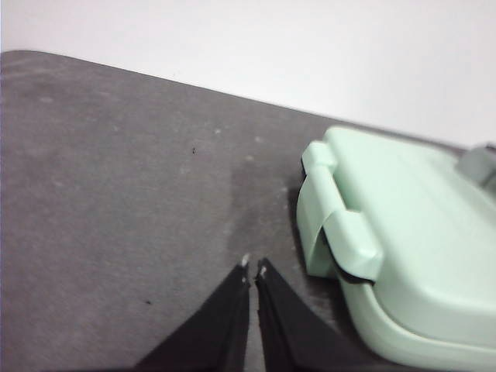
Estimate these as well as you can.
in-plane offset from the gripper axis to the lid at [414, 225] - 116 millimeters right / 46 millimeters down
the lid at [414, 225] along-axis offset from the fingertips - 127 millimeters
